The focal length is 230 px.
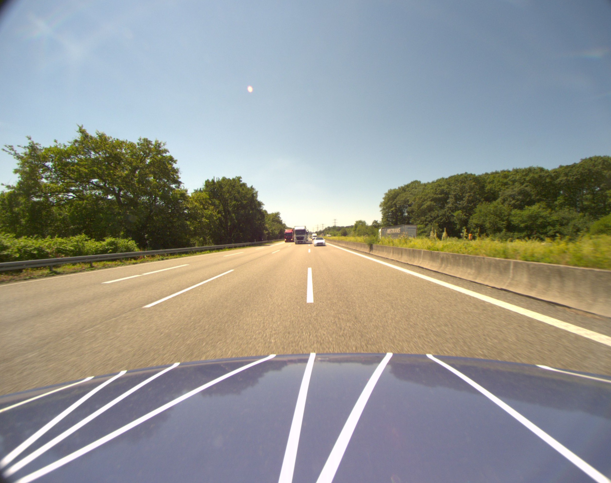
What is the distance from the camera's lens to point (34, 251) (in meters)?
12.9

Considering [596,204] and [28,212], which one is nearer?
[28,212]

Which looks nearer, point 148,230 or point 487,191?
point 148,230

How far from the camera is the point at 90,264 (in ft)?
50.2

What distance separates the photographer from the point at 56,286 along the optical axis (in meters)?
9.04

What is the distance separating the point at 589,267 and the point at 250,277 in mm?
9662

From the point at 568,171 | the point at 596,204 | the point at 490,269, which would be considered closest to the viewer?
the point at 490,269

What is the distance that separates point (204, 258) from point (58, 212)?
83.9ft

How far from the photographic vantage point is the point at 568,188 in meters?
67.6

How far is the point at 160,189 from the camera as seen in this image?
33390mm

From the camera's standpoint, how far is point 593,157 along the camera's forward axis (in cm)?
7275

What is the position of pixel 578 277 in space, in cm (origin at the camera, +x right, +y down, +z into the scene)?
(508, 67, 404)

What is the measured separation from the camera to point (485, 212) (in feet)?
211

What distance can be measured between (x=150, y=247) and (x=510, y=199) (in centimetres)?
9195

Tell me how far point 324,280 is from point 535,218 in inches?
3000

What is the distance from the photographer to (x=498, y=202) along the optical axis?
62557mm

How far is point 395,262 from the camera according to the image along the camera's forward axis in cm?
1254

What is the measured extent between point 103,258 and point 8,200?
21632mm

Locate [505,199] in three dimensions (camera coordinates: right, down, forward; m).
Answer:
(63.64, -13.18, 69.59)

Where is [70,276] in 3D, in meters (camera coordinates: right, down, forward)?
(-11.60, 1.71, 11.61)

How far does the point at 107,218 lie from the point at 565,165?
4370 inches

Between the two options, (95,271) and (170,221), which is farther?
(170,221)

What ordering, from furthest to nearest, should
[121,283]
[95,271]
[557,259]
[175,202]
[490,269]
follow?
1. [175,202]
2. [95,271]
3. [121,283]
4. [490,269]
5. [557,259]
